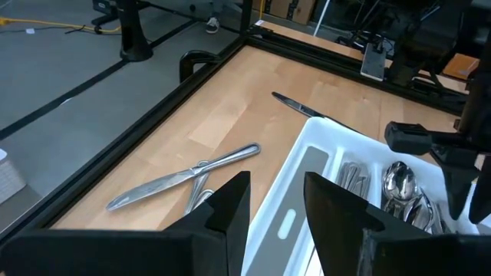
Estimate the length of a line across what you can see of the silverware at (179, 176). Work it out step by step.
Physical span ≈ 21.6 cm
Edges: (107, 205), (259, 146)
Span in pixels = √((259 - 107)² + (205 - 146)²) = 163 px
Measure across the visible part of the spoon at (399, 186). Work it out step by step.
Physical span ≈ 5.9 cm
Edges: (390, 165), (408, 203)
Span in pixels = √((408 - 390)² + (203 - 165)²) = 42 px
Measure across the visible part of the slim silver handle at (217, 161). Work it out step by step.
Physical span ≈ 10.8 cm
Edges: (193, 171), (259, 146)
Span in pixels = √((259 - 193)² + (171 - 146)²) = 71 px
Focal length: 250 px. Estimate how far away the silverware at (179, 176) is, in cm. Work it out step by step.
Depth = focal length × physical span / span in pixels = 250 × 21.6 / 163 = 33.1 cm
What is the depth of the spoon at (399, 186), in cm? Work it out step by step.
Depth = focal length × physical span / span in pixels = 250 × 5.9 / 42 = 35.1 cm
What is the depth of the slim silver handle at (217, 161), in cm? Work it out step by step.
Depth = focal length × physical span / span in pixels = 250 × 10.8 / 71 = 38.0 cm
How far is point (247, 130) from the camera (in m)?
0.412
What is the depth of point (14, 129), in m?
1.424
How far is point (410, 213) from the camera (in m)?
0.299
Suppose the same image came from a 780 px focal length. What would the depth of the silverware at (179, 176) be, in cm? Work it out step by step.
Depth = focal length × physical span / span in pixels = 780 × 21.6 / 163 = 103.4 cm
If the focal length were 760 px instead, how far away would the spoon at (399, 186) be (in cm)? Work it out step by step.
Depth = focal length × physical span / span in pixels = 760 × 5.9 / 42 = 106.8 cm
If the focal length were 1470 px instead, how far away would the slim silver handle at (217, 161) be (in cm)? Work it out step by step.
Depth = focal length × physical span / span in pixels = 1470 × 10.8 / 71 = 223.6 cm
